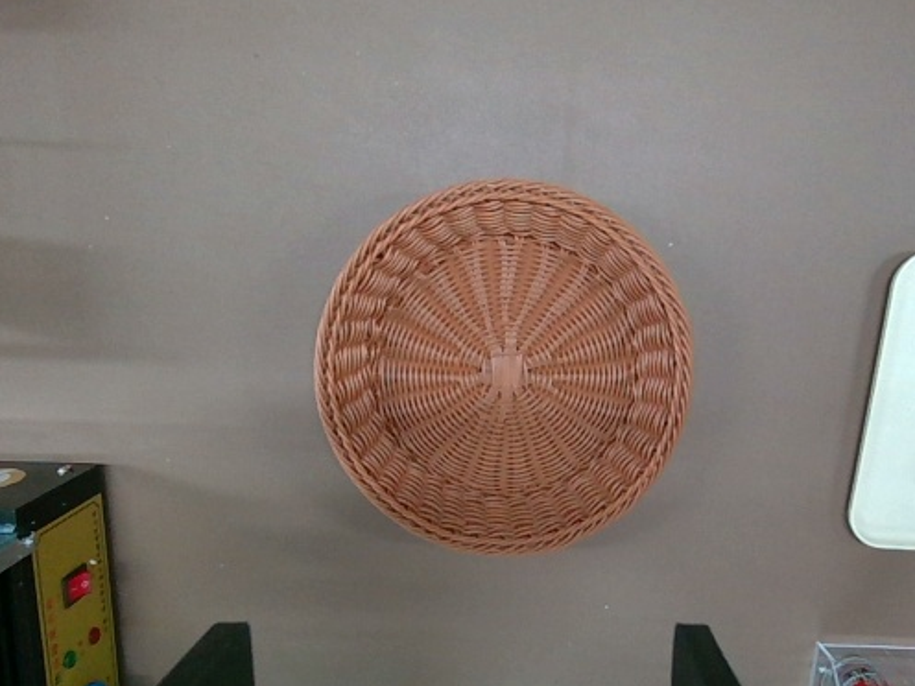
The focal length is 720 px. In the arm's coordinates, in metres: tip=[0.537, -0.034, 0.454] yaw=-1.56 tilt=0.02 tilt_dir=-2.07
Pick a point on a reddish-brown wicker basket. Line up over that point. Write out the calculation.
Reddish-brown wicker basket: at (502, 364)
Spot straight below the gripper: (493, 375)
Error right in the picture ≈ 0.008 m
Error up in the picture ≈ 0.009 m
Picture right, in the arm's axes = (cos(yaw), sin(yaw)) = (cos(-1.56), sin(-1.56)) = (0.011, -1.000)
Picture up, in the arm's axes = (-sin(yaw), cos(yaw)) = (1.000, 0.011)
Move = error right × picture right + error up × picture up = 0.008 × (0.011, -1.000) + 0.009 × (1.000, 0.011) = (0.009, -0.008) m
New position = tip + move = (0.537, -0.034) + (0.009, -0.008) = (0.546, -0.042) m
Length of the move = √(0.009² + (-0.008)²) = 0.012 m
Lined up before moving (within 0.02 m)? 0.012 < 0.02, so yes
